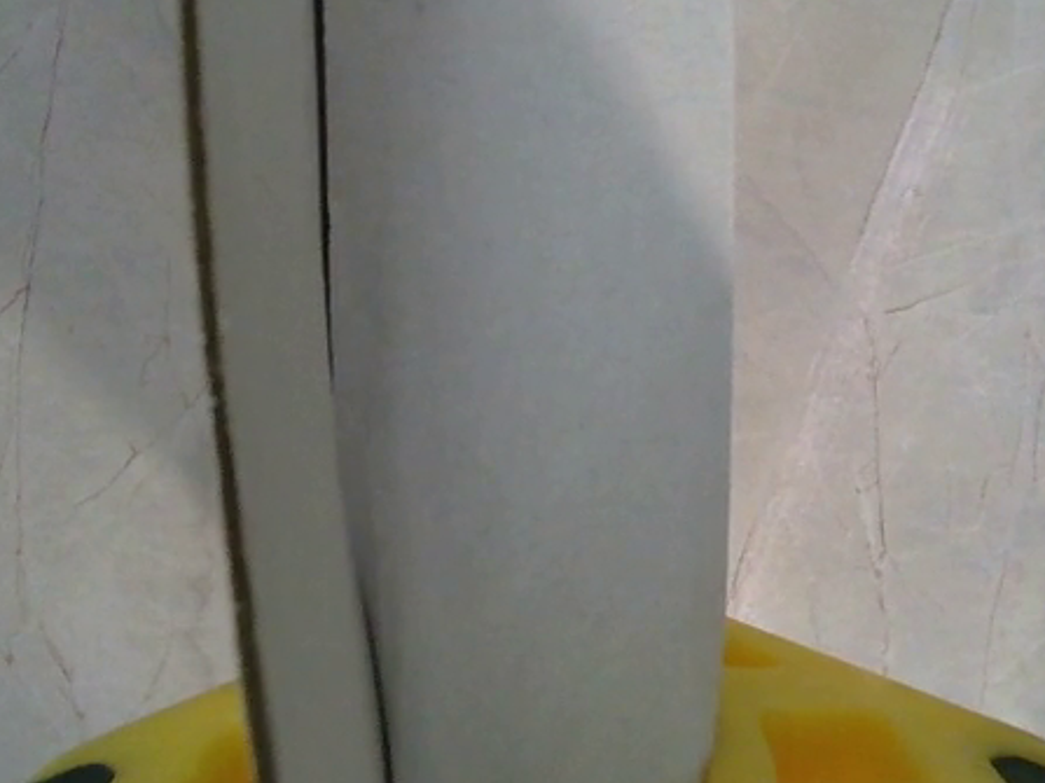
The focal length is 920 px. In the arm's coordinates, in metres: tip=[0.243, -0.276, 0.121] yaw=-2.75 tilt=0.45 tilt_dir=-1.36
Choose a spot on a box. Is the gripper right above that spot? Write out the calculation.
Box: pixel (531, 337)
Where the gripper would land: (546, 665)
Error right in the image ≈ -0.003 m
Error up in the image ≈ 0.034 m
Image right, in the arm's axes = (cos(yaw), sin(yaw)) = (cos(-2.75), sin(-2.75)) = (-0.924, -0.382)
Image up, in the arm's axes = (-sin(yaw), cos(yaw)) = (0.382, -0.924)
Move = error right * image right + error up * image up = -0.003 * (-0.924, -0.382) + 0.034 * (0.382, -0.924) = (0.016, -0.030) m
New position = tip + move = (0.243, -0.276) + (0.016, -0.030) = (0.259, -0.306) m
Length of the move = sqrt(0.016^2 + (-0.030)^2) = 0.034 m
Lined up (within 0.02 m)? 0.034 >= 0.02, so no
